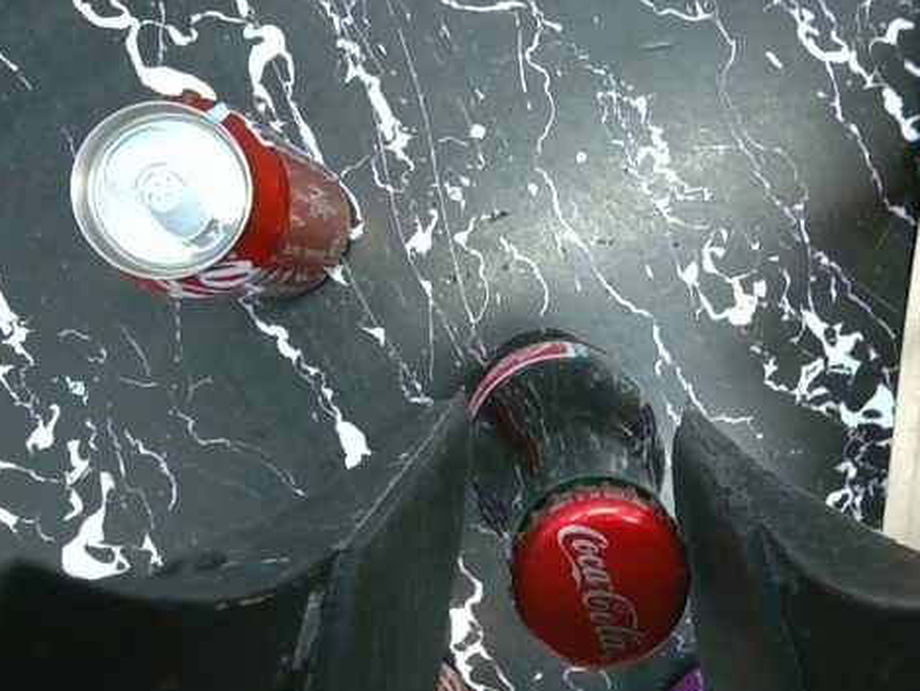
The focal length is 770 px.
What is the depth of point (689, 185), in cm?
36.0
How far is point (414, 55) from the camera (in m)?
0.349
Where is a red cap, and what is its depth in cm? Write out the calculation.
Position in the image: (601, 582)
Opposite edges: (592, 486), (607, 666)
Size in pixels = √((607 - 592)² + (666 - 486)²) = 181 px
Real size ≈ 2.7 cm
Distance from the camera = focal length × real size / size in pixels = 770 × 2.7 / 181 = 11.5 cm
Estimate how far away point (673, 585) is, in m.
0.114
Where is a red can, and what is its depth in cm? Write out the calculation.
Position in the image: (195, 199)
Opposite edges: (159, 293), (256, 124)
Size in pixels = √((256 - 159)² + (293 - 124)²) = 195 px
Real size ≈ 6.1 cm
Distance from the camera = focal length × real size / size in pixels = 770 × 6.1 / 195 = 24.1 cm
